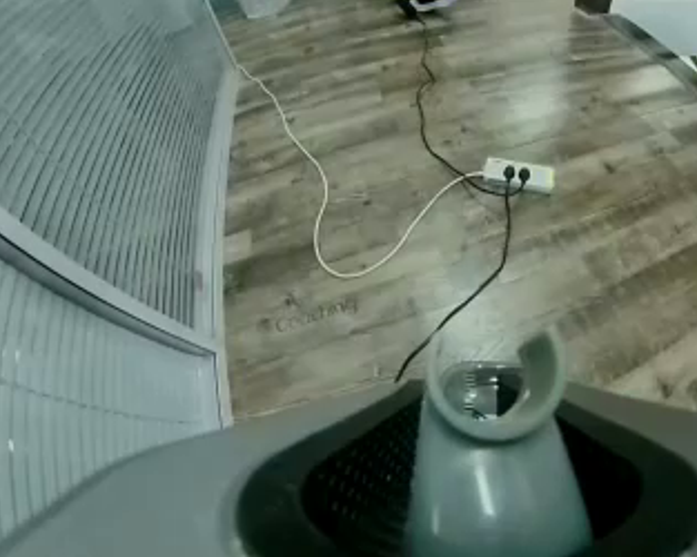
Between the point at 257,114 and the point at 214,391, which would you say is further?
the point at 257,114

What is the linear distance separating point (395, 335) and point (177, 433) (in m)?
0.516

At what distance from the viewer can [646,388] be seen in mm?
559

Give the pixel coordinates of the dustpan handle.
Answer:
(488,457)

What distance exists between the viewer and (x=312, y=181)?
1.069 meters

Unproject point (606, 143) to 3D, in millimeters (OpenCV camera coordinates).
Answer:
(829, -431, 822)

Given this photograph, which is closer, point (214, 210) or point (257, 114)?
point (214, 210)

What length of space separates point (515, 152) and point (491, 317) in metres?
0.547

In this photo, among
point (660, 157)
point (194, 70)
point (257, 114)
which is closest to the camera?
point (660, 157)

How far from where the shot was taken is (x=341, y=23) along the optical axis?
1537 mm

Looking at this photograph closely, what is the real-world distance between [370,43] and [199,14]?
769mm

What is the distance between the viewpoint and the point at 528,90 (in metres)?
1.003

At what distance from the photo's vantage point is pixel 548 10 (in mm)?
1229

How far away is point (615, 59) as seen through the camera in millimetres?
967

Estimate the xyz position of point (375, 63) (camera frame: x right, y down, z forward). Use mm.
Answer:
(72, -922, 1285)

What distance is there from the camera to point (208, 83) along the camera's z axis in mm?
1231

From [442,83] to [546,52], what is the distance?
540 millimetres

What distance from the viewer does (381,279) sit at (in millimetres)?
864
